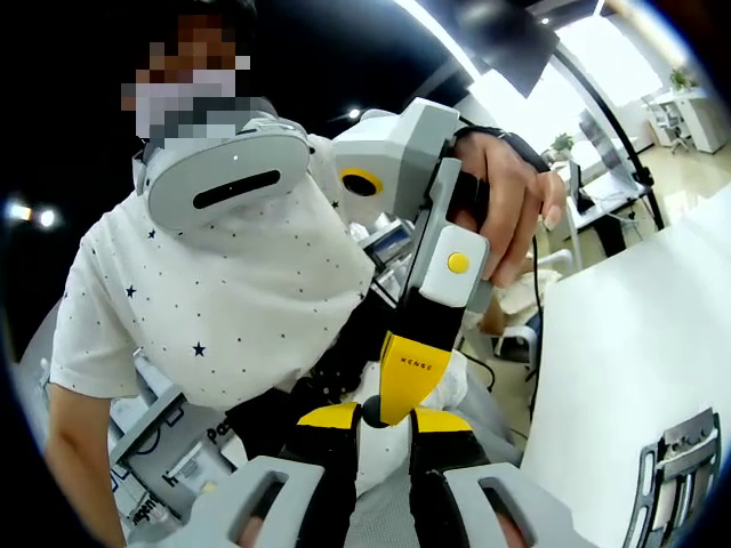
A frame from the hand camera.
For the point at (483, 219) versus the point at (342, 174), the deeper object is the point at (342, 174).
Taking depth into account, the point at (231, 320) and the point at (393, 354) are 0.15 m apart.
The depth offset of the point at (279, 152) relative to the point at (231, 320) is -0.03 m.
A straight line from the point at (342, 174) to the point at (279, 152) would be 0.06 m long.
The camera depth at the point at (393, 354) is 0.10 m.
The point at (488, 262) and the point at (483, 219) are 0.02 m apart.
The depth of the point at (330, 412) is 0.09 m.
